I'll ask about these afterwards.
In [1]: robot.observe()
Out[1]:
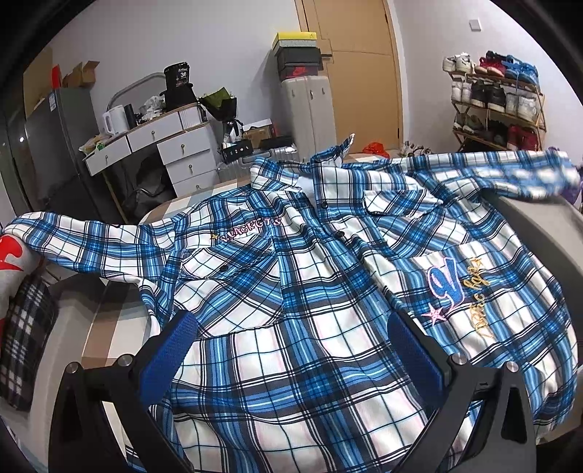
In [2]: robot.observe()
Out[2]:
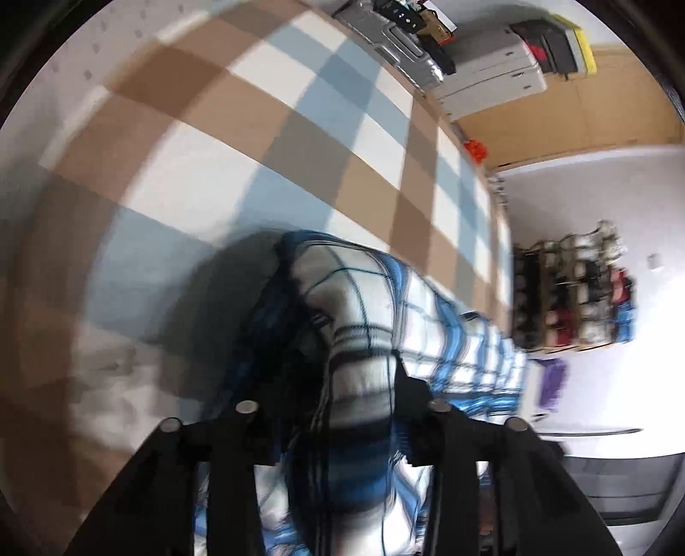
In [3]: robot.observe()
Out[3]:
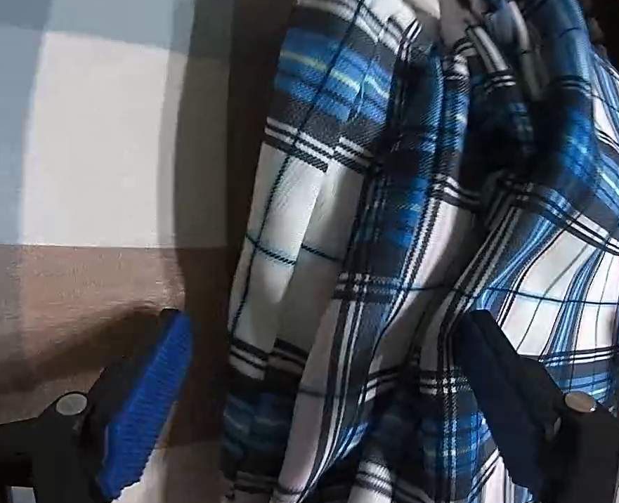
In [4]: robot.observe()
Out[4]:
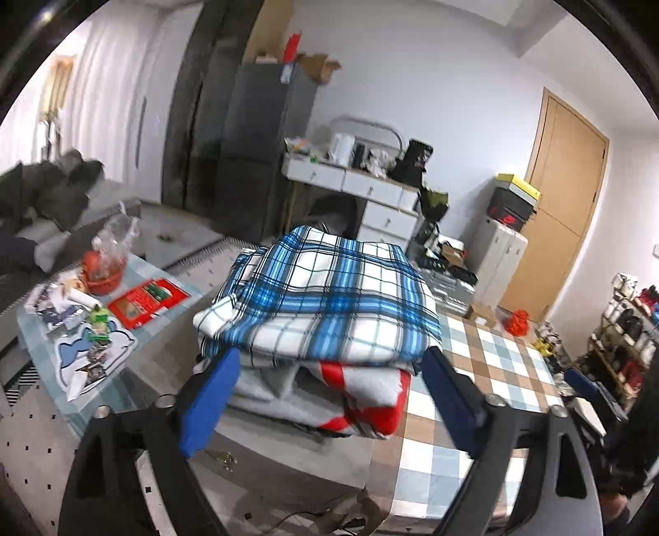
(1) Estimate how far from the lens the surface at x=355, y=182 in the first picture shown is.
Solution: 12.7 inches
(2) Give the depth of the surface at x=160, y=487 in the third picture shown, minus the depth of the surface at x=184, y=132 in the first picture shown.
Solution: -39.0 inches
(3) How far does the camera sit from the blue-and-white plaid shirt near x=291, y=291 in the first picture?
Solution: 9.1 inches
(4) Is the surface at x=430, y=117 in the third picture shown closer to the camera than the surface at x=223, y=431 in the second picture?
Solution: no
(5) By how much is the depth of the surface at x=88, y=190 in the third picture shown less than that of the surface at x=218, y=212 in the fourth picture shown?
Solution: 61.3 inches
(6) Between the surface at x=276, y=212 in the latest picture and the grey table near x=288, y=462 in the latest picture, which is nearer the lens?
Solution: the grey table near x=288, y=462 in the latest picture
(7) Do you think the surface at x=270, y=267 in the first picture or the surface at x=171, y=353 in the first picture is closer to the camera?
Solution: the surface at x=171, y=353 in the first picture
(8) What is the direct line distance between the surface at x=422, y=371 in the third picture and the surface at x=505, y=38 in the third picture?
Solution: 4.6 inches
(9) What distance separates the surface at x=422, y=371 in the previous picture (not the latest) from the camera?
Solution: 4.5 inches
